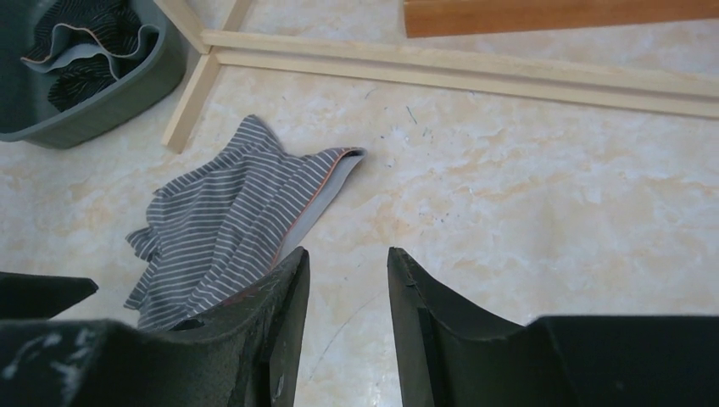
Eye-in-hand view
- From the fingertips, how far forward (along the gripper axis) is the grey striped underwear? Report lengths in mm. Return JSON.
- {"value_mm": 148}
- What advance is still needed to bring the fingertips level with the dark green tray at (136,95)? Report lengths in mm. Return JSON.
- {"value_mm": 300}
- lateral offset of the dark green tray from the gripper fingers? Report lengths in mm. Return JSON. Count right as positive.
- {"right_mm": -262}
- Give the lateral move that would center the gripper on the grey striped underwear. Report lengths in mm. Return JSON. Count right as positive.
- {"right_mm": -121}
